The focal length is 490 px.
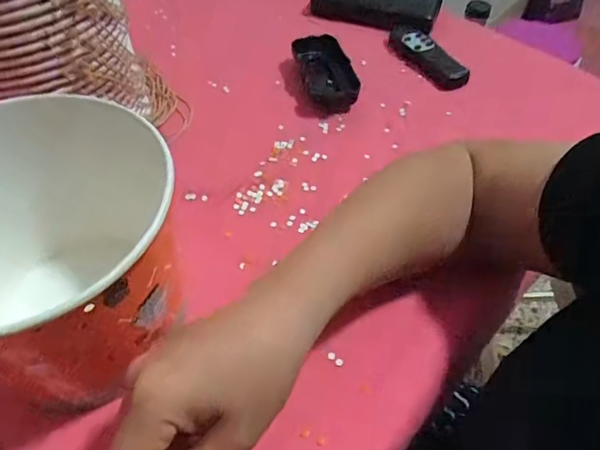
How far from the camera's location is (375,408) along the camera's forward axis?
32.3 cm

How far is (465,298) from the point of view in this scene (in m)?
0.35

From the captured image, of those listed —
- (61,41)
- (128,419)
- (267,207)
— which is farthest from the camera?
(267,207)

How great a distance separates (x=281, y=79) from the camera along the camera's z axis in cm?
54.0

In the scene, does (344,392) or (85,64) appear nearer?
(344,392)

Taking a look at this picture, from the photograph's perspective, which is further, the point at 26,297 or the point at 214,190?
the point at 214,190

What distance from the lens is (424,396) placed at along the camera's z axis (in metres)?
0.33

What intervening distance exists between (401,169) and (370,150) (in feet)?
0.42

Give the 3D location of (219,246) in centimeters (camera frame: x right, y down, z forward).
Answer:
(-6.6, 1.7, 39.8)

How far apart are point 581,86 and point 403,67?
0.19 metres

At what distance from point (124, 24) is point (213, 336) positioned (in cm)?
31.1

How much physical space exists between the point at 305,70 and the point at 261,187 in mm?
181

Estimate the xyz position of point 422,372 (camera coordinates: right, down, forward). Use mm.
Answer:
(83, 99, 333)

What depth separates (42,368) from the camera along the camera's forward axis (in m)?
0.30

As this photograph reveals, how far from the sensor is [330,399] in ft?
1.06

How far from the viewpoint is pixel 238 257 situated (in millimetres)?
395

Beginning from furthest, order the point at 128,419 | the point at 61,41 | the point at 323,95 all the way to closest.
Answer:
the point at 323,95 > the point at 61,41 > the point at 128,419

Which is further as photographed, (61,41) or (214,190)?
(214,190)

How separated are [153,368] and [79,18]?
0.28m

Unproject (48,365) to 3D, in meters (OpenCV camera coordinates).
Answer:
(-0.157, 0.088, 0.305)

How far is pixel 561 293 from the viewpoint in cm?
33.3

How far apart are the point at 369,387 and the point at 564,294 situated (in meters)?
0.14

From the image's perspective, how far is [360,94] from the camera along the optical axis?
536mm
